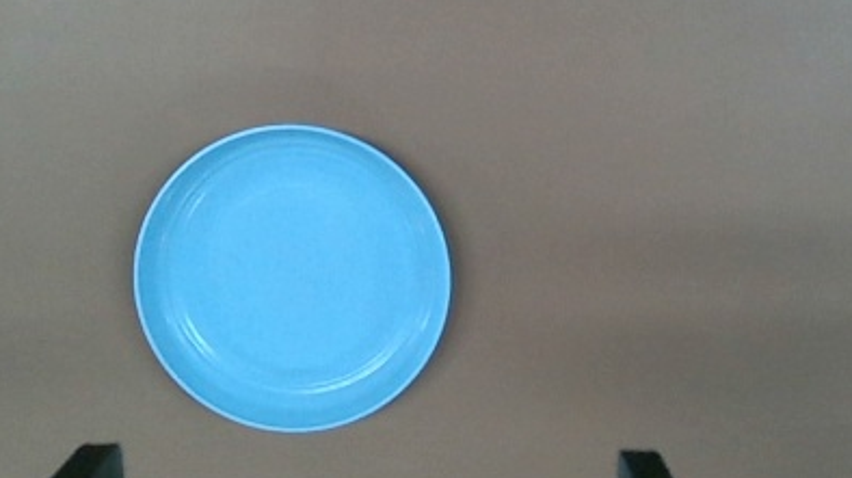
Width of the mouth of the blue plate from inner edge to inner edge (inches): 7.4
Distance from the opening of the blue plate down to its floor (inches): 0.6
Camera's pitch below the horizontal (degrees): 78
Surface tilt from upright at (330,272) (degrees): 89
